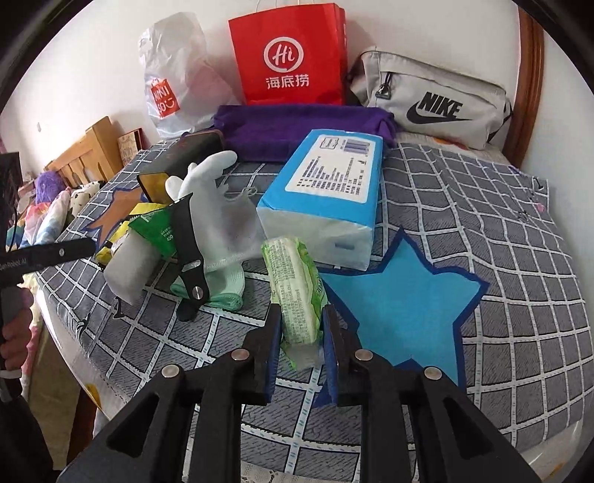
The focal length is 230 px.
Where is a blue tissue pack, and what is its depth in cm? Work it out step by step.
Location: (320, 200)
Edges: (267, 189), (377, 203)
Size in pixels = √((377 − 267)² + (203 − 189)²) = 111 px
True size ≈ 8.6 cm
Depth = focal length × true size / size in pixels = 230 × 8.6 / 111 = 17.8 cm
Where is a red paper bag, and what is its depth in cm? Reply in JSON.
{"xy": [304, 66], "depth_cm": 34.7}
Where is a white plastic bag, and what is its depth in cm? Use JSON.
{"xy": [184, 91], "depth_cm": 35.2}
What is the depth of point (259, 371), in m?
0.070
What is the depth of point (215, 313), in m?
0.171
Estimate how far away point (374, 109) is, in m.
0.369
